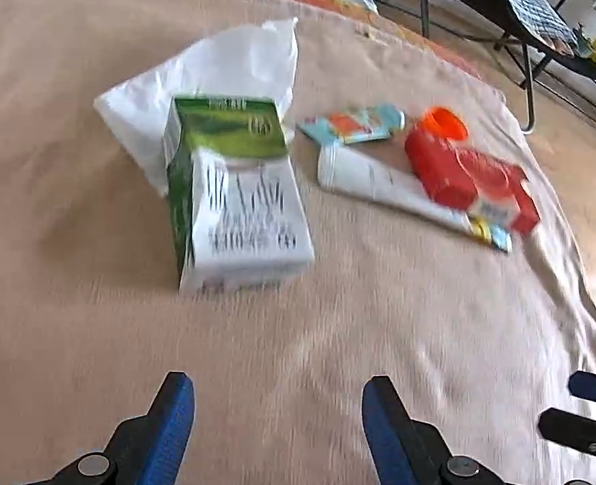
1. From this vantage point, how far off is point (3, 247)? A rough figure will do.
Somewhere near 189 mm.
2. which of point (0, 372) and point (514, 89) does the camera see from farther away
Point (514, 89), it's more distant.
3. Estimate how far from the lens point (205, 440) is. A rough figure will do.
It's 186 mm away.
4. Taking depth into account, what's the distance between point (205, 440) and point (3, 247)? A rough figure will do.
Approximately 150 mm.
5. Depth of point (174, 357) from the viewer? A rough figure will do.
The camera is 201 mm from point (174, 357).
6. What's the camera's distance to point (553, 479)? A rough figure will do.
Its depth is about 260 mm.
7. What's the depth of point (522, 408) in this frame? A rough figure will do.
Looks like 275 mm.
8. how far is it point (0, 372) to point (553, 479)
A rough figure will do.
The distance is about 393 mm.
